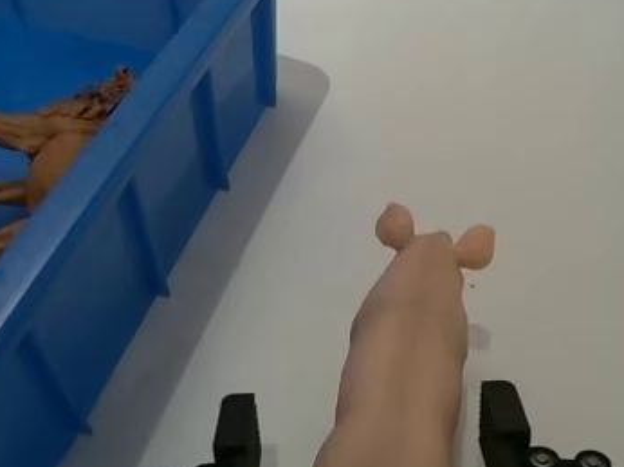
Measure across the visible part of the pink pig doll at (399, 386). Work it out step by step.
True span ≈ 2.6 cm
Edges: (341, 377), (461, 396)
Span in pixels = √((461 − 341)² + (396 − 377)²) = 121 px
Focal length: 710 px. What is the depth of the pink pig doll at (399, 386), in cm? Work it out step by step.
Depth = focal length × true span / span in pixels = 710 × 2.6 / 121 = 15.3 cm
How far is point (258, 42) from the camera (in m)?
0.24
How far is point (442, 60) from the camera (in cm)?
30.3
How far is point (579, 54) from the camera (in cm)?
31.2
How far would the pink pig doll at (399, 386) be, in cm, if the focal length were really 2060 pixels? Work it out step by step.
Depth = focal length × true span / span in pixels = 2060 × 2.6 / 121 = 44.3 cm
